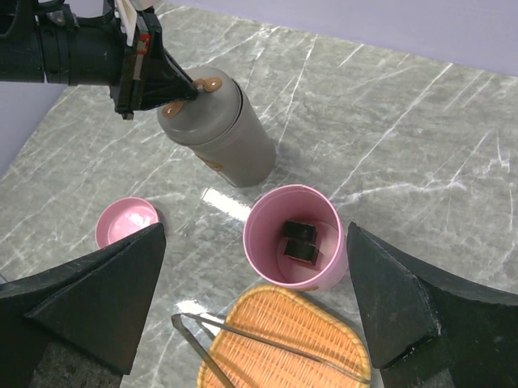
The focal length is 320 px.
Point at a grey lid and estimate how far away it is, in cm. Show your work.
Position in the image: (204, 117)
Endpoints: (176, 141), (226, 75)
Size in pixels = √((226 − 176)² + (141 − 75)²) = 83 px
Real size ≈ 10.3 cm
Depth = focal length × real size ÷ size in pixels = 320 × 10.3 ÷ 83 = 39.7 cm
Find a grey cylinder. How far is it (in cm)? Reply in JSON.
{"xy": [218, 125], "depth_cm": 38.5}
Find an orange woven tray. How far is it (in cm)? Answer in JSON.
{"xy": [272, 313], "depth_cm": 44.3}
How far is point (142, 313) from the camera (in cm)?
12.3
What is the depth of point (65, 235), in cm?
61.6
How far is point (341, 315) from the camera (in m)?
0.43
